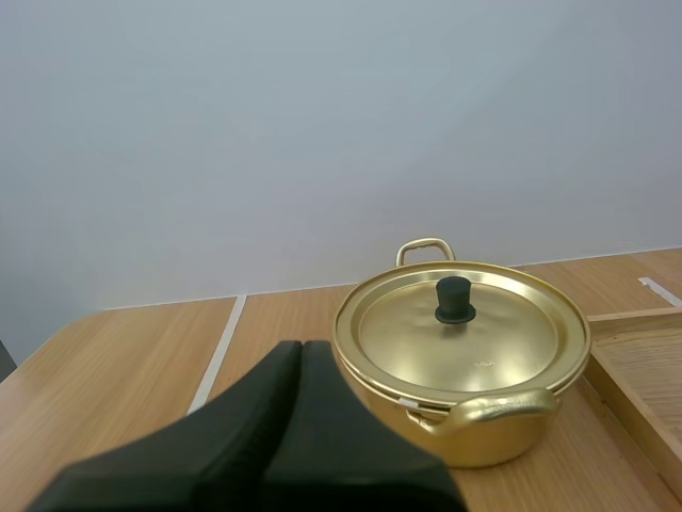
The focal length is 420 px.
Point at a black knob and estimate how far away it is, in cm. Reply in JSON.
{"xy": [455, 302], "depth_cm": 27.6}
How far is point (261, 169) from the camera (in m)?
0.451
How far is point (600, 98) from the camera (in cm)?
42.2
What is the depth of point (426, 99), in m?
0.422
